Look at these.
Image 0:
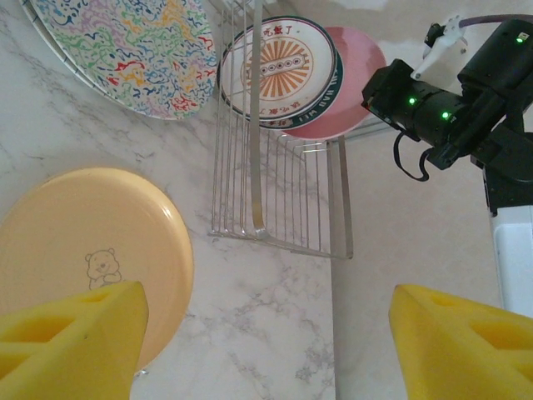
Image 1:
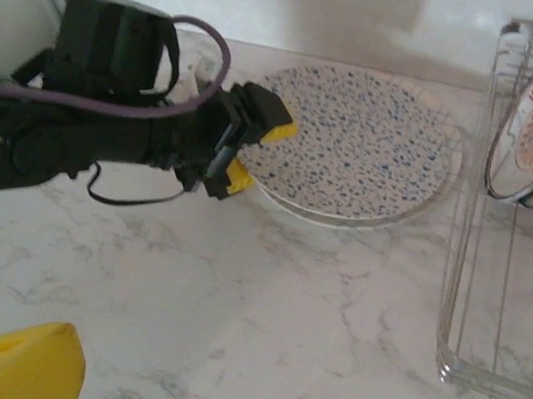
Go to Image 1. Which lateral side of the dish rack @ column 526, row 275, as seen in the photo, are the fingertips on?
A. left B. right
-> A. left
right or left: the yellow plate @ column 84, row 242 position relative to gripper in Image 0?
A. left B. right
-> A. left
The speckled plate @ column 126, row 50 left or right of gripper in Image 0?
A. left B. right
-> A. left
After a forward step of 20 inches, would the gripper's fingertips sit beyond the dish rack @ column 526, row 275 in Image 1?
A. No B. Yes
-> B. Yes
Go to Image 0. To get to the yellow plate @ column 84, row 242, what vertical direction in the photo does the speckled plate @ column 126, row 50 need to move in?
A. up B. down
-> B. down
